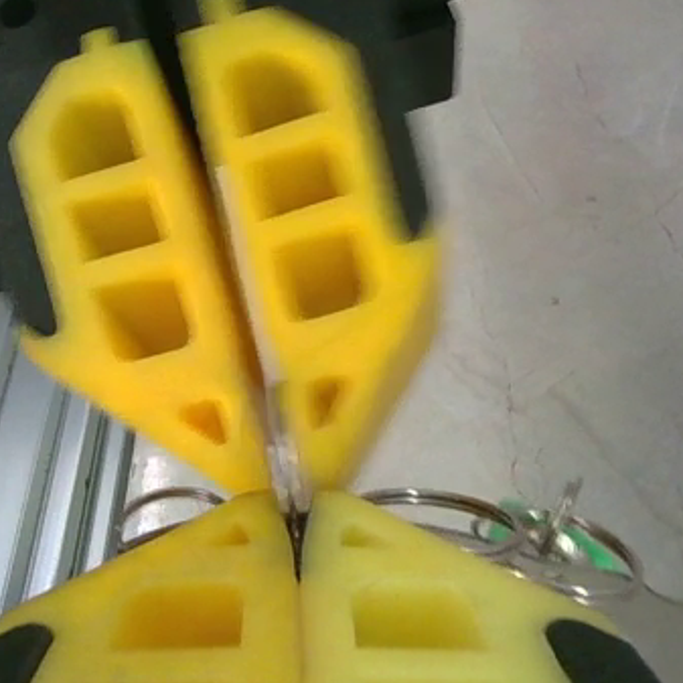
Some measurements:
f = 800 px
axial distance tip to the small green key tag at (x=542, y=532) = 0.136m.
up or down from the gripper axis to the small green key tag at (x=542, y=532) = Down.
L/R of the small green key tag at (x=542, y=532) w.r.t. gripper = Right.
